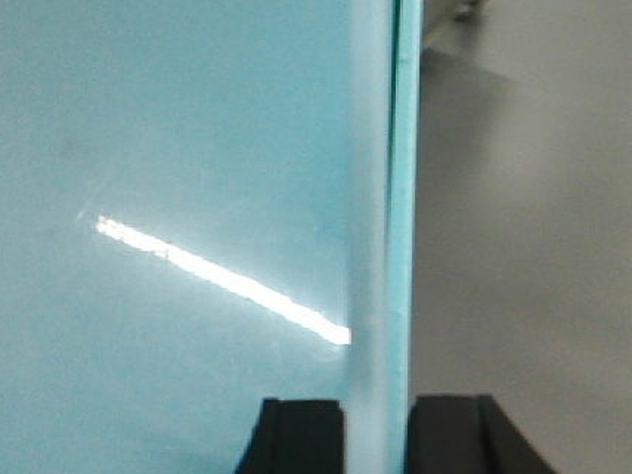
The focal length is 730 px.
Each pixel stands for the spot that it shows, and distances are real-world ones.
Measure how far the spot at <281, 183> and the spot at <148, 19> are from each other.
approx. 2.1 inches
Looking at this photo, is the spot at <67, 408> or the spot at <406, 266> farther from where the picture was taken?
the spot at <67, 408>
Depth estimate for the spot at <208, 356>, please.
approx. 7.4 inches
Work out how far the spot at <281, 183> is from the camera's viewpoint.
approx. 7.5 inches
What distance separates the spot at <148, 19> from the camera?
approx. 7.6 inches
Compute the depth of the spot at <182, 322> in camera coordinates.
approx. 7.4 inches
